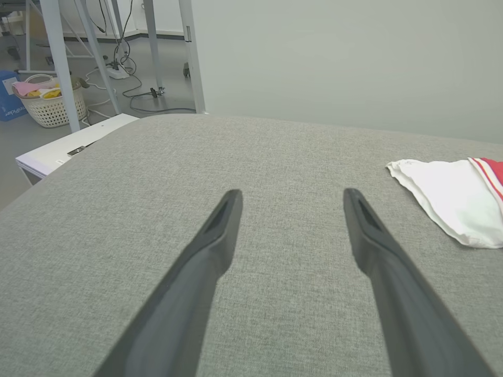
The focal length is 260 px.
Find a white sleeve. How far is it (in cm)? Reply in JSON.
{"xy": [446, 185], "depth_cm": 27.8}
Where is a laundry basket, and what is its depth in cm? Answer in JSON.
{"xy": [45, 110], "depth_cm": 106.7}
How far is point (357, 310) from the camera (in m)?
0.176
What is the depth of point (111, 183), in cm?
27.7
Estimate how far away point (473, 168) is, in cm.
31.0
